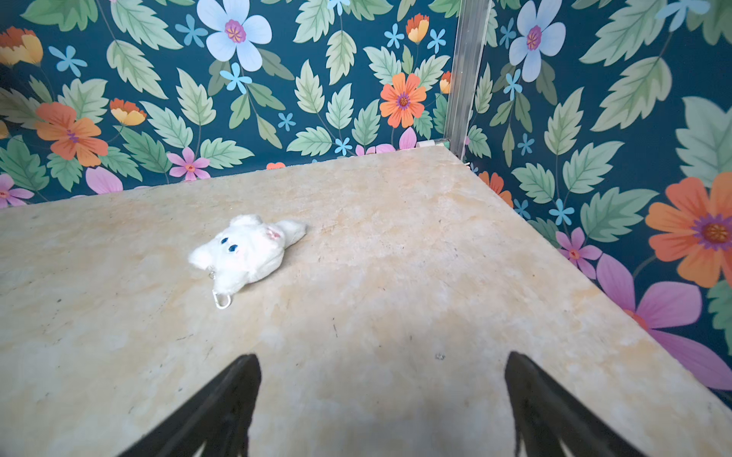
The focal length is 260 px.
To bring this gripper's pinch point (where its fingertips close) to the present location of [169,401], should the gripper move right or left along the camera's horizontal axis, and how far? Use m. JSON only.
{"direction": "left", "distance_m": 0.147}

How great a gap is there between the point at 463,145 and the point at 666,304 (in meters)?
0.351

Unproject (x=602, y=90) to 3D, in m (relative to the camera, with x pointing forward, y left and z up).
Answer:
(0.262, -0.236, 0.129)

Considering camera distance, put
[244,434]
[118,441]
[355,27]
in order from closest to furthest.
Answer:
[244,434] < [118,441] < [355,27]

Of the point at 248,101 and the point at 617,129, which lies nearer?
the point at 617,129

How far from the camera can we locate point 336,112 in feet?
1.484

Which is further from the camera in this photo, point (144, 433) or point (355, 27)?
point (355, 27)

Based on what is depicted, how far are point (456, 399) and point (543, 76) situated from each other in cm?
35.8

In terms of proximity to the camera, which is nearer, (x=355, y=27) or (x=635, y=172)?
(x=635, y=172)

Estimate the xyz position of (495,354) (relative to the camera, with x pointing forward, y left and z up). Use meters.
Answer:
(0.203, -0.099, -0.096)

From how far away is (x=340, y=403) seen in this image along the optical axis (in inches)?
7.06

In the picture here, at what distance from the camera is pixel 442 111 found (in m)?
0.502

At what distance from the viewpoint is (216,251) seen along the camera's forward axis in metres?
0.238

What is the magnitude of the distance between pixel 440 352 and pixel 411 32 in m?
0.445

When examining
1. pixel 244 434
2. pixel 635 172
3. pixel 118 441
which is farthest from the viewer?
pixel 635 172

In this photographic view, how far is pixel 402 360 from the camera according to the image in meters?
0.201

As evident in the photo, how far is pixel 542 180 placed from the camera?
13.57 inches

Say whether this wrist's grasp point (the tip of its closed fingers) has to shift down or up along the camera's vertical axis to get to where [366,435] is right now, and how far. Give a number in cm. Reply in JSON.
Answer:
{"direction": "down", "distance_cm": 7.6}

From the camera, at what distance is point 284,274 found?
0.872ft

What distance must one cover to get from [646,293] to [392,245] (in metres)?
0.250

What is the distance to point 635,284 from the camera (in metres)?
0.257

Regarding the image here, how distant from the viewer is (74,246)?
30.3 centimetres

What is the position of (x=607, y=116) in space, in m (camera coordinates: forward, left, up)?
(0.262, -0.241, 0.104)

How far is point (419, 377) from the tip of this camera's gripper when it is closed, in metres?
0.116

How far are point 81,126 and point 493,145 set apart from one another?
0.624m

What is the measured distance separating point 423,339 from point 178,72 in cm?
46.5

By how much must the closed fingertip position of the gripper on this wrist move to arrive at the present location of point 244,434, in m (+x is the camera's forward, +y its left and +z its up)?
(-0.004, 0.049, -0.018)
